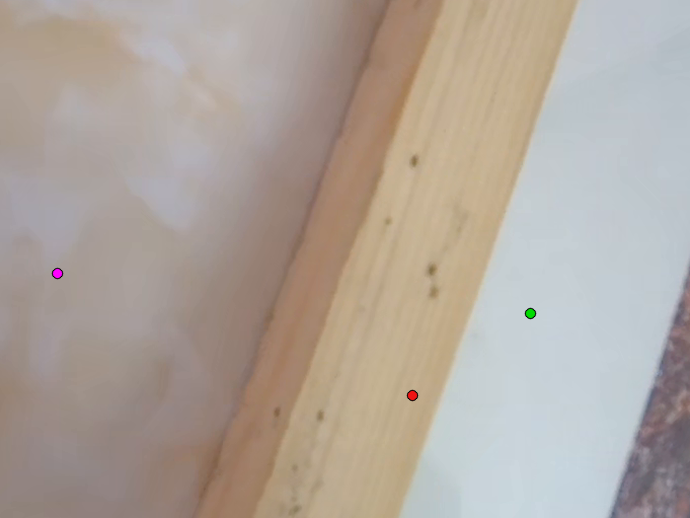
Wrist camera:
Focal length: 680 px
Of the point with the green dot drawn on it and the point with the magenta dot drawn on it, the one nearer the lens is the point with the magenta dot drawn on it.
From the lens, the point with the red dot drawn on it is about 9.1 cm away.
